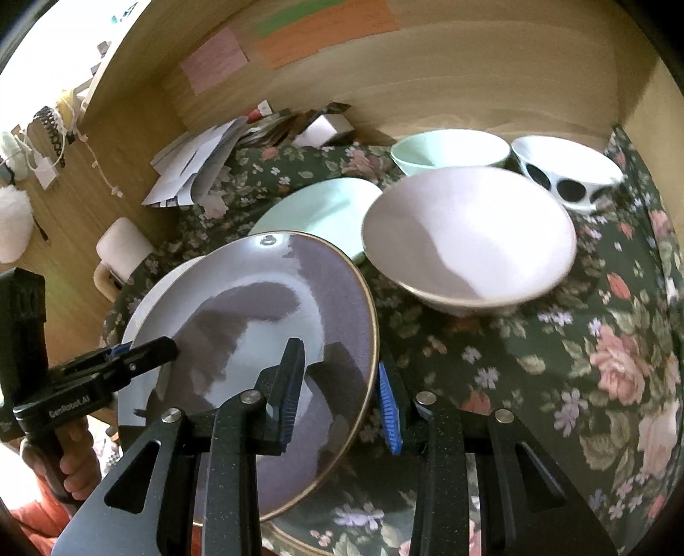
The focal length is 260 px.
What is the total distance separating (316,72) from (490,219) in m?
0.319

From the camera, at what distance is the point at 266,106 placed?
0.364m

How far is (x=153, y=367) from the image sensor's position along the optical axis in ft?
0.484

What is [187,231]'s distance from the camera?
0.422 metres

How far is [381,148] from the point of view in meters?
0.318

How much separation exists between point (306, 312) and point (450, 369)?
0.095 m

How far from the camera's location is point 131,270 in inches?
12.79

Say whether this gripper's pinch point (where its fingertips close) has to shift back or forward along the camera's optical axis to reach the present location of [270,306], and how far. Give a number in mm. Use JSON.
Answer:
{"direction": "forward", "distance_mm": 25}

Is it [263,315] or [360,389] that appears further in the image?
[263,315]

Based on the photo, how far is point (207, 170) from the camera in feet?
0.955

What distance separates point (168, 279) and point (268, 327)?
28.3 centimetres

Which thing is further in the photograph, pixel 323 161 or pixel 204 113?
pixel 204 113

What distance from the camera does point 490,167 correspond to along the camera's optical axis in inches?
7.46

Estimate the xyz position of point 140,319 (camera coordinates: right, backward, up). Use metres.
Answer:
(-0.282, -0.299, -0.054)

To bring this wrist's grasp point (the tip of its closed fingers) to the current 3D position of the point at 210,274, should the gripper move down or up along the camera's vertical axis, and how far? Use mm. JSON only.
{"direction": "up", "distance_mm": 42}

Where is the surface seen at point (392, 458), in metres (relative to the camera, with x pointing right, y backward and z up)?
(0.032, -0.125, -0.102)

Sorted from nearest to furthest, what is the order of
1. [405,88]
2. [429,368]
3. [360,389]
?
[360,389], [429,368], [405,88]

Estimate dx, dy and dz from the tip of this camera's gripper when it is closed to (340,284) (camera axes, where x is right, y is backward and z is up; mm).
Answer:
(1, -3, 35)

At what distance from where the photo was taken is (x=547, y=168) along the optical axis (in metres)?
0.230

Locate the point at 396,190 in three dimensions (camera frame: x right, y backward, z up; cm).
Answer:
(5.3, -21.5, 7.9)

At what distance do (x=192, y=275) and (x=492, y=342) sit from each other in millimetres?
223

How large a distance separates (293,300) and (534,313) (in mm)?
164

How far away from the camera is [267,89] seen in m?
0.337

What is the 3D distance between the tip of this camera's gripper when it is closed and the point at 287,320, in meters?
0.036

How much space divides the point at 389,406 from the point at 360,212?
24.7 centimetres

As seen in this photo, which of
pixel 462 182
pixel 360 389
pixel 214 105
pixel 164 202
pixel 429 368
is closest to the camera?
pixel 360 389

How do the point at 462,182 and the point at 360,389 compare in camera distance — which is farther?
the point at 462,182
